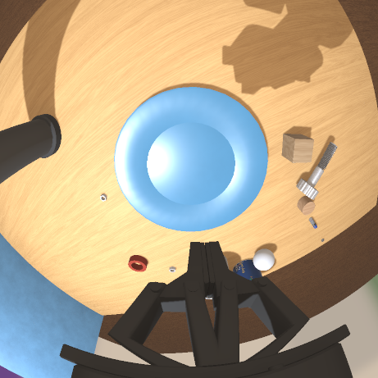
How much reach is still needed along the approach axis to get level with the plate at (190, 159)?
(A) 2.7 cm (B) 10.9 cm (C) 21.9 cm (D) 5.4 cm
(C)
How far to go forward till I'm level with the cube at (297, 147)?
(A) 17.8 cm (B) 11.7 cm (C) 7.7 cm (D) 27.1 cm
(A)
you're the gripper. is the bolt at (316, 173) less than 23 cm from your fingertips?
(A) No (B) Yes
(A)
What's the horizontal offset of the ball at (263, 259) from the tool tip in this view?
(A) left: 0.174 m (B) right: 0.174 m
(B)
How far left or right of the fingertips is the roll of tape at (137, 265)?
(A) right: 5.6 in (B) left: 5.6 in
(B)
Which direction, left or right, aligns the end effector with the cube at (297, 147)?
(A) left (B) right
(B)
